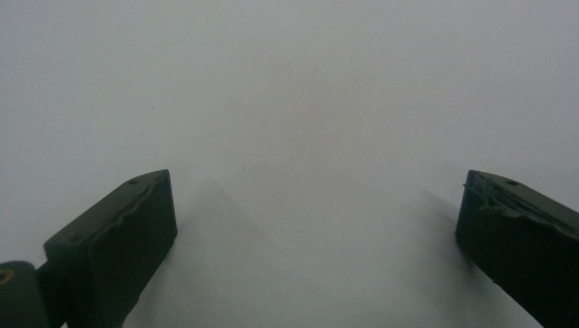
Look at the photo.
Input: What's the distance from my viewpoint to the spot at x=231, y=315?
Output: 9.1 centimetres
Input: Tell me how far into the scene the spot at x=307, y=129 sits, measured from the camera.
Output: 11.4 centimetres
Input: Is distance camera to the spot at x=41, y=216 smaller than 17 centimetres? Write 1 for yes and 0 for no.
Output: 1
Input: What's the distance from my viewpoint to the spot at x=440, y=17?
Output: 14.2 centimetres
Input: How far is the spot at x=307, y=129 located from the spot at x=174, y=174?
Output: 5.3 centimetres
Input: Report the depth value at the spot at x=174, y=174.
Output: 11.0 centimetres
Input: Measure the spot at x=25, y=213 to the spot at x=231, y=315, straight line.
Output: 7.9 centimetres
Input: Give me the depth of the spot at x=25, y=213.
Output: 10.1 centimetres
